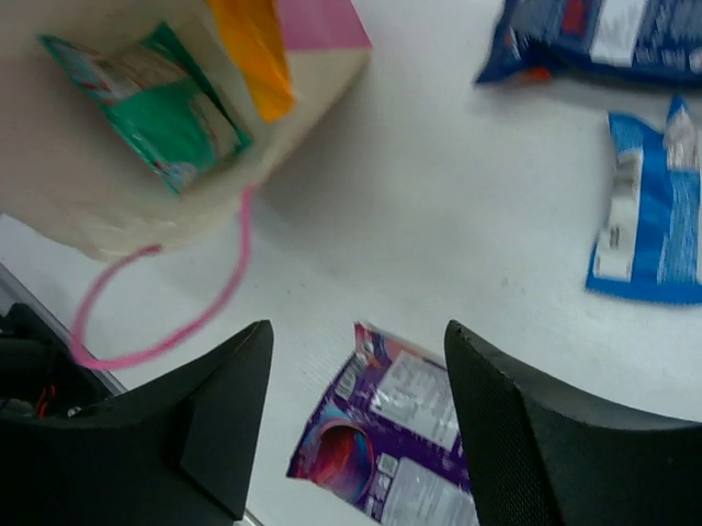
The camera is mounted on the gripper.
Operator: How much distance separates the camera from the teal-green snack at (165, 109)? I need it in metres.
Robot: 0.332
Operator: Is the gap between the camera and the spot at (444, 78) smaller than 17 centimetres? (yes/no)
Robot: No
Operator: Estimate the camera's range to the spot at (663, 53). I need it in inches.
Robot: 10.7
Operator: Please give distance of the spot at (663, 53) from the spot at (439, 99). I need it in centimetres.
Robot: 16.1
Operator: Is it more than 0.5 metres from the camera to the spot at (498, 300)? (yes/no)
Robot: No
